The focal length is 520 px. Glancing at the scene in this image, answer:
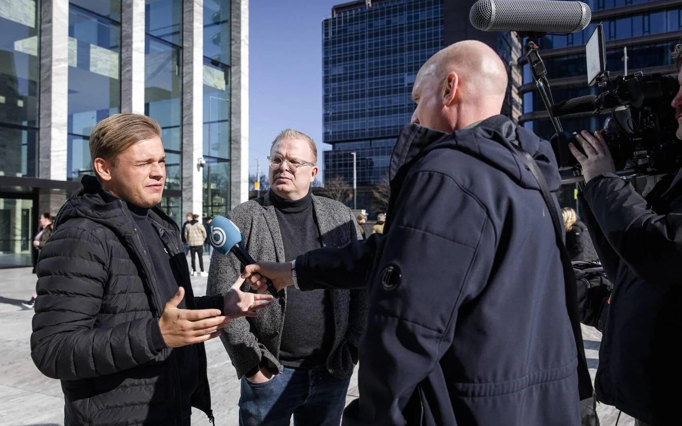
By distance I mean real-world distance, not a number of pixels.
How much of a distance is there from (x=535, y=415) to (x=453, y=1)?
79759mm

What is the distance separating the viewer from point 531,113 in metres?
45.5

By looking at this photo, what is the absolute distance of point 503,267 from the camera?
1.32 meters

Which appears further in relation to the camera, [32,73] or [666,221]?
[32,73]

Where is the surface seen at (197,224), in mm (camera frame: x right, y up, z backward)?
(-3994, -312, -14490)

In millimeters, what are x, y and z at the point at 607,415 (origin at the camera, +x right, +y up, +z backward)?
(2139, -1619, -4088)

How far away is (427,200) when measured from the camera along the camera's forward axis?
1.30 meters

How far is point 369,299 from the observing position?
1356 mm

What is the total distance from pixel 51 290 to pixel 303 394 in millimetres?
1335

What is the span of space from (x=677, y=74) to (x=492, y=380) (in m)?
1.48

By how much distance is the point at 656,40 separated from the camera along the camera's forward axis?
42.9m

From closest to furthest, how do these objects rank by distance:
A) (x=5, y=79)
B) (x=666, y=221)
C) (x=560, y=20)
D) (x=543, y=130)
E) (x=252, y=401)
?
(x=666, y=221), (x=560, y=20), (x=252, y=401), (x=5, y=79), (x=543, y=130)

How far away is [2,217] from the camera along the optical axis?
56.2 ft

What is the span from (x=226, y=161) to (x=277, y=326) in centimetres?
2049

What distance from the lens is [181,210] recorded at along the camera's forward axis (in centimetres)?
2041

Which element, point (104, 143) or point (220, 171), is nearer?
point (104, 143)

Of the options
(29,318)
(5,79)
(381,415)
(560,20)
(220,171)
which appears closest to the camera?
(381,415)

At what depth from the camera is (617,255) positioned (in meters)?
2.10

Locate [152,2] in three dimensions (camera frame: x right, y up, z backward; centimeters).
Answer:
(-716, 800, -1979)

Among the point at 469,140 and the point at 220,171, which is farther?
the point at 220,171

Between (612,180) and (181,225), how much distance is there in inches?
792

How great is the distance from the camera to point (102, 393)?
1908 mm

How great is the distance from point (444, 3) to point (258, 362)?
8174 cm
